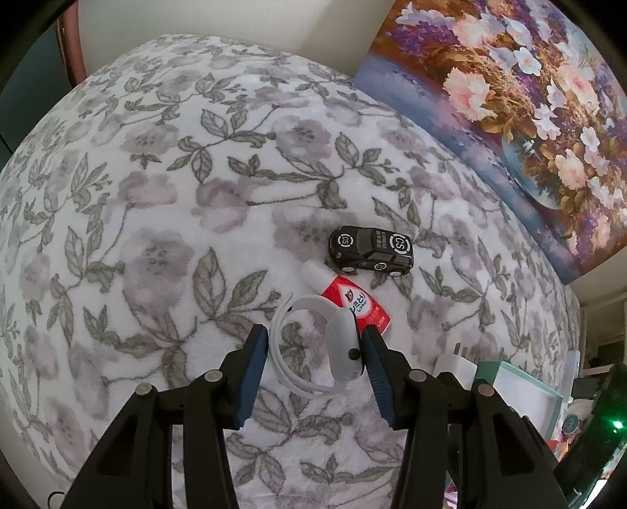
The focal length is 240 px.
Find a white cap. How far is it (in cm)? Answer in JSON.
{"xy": [316, 274], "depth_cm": 17.3}
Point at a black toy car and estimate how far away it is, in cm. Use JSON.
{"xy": [356, 248], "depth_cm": 18.0}
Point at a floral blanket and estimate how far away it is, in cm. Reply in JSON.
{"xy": [171, 198], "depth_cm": 17.3}
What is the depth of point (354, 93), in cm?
27.6
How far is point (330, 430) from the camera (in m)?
0.15
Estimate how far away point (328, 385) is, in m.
0.16
